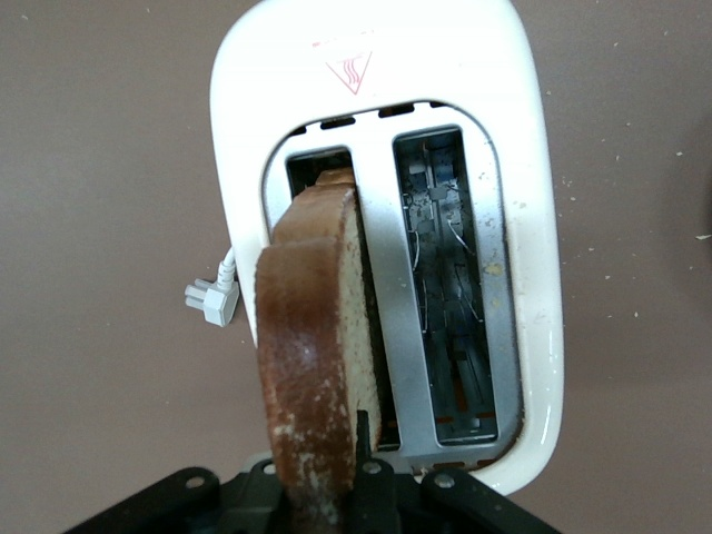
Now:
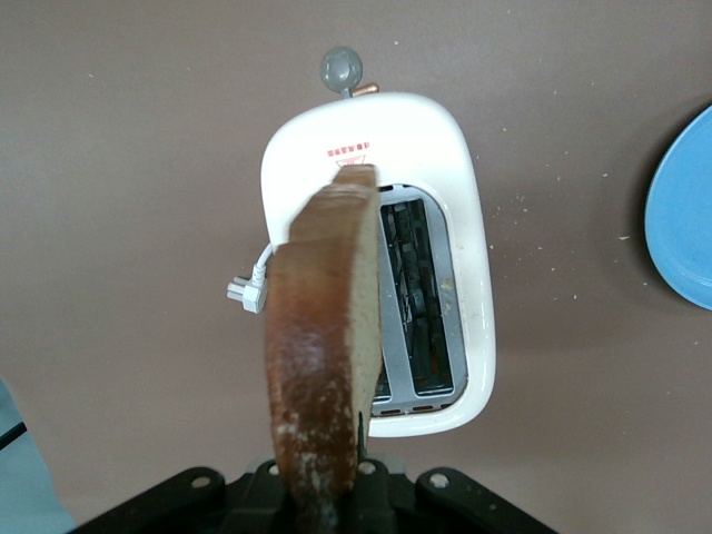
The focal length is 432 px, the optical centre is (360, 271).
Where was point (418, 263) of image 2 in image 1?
[453, 235]
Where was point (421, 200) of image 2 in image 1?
[458, 132]
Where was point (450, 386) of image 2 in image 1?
[491, 432]
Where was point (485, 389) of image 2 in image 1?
[548, 438]
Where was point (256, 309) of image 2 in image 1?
[221, 321]
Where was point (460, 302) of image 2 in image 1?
[516, 295]
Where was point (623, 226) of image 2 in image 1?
[701, 222]
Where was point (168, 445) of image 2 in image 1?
[106, 497]
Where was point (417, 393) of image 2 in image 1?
[441, 441]
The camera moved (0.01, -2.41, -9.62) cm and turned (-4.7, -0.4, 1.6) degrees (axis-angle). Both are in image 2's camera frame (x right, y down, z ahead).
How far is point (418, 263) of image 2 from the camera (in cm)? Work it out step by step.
In image 1: (453, 235)
Lens distortion: small
Without the rotation = (453, 235) rotated by (4.7, 0.4, -1.6) degrees = (456, 196)
Parallax in y = 196 − 263 = -67 px
Pixels from centre = 196 − 271 = -75 px
Depth = (focal length × move down − pixels from centre × move ahead) / parallax = (432 × (-2.41) − (-75) × (-9.62)) / (-67) = (-1041.12 − 721.5) / (-67) = -1762.62 / (-67) = 26.3 cm
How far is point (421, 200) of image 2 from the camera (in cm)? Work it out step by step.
In image 1: (458, 132)
Lens distortion: small
Without the rotation = (458, 132) rotated by (4.7, 0.4, -1.6) degrees = (460, 89)
Parallax in y = 89 − 200 = -111 px
Pixels from centre = 89 − 271 = -182 px
Depth = (focal length × move down − pixels from centre × move ahead) / parallax = (432 × (-2.41) − (-182) × (-9.62)) / (-111) = (-1041.12 − 1750.84) / (-111) = -2791.96 / (-111) = 25.2 cm
